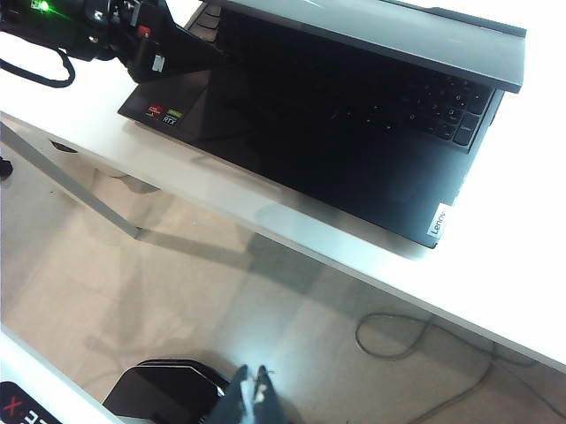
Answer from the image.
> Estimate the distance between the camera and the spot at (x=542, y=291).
Approx. 330 millimeters
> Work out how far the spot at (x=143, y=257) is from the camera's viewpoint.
Approx. 1227 millimeters
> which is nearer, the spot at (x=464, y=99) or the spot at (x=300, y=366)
The spot at (x=464, y=99)
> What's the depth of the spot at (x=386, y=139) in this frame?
Approx. 383 millimeters
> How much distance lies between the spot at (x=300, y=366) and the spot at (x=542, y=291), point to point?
Approx. 811 millimeters
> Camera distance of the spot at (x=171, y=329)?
Approx. 1128 millimeters
